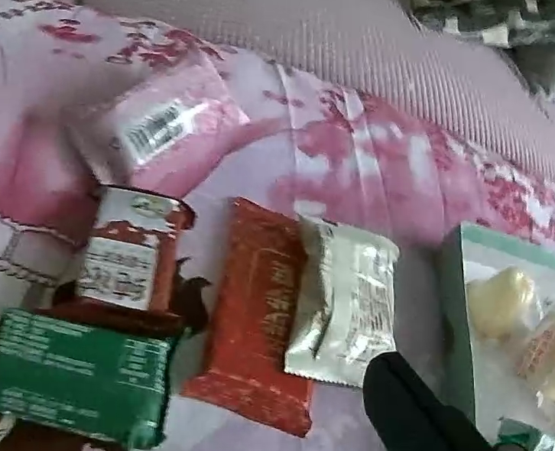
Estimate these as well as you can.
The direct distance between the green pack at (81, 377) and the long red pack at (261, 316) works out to 9cm.
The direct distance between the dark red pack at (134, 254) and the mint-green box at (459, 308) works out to 18cm.
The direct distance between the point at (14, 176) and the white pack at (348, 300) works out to 18cm.
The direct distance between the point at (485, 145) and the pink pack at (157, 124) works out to 32cm.
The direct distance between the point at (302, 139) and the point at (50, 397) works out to 23cm.
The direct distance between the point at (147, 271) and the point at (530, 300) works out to 22cm.
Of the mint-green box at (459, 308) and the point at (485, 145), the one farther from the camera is the point at (485, 145).
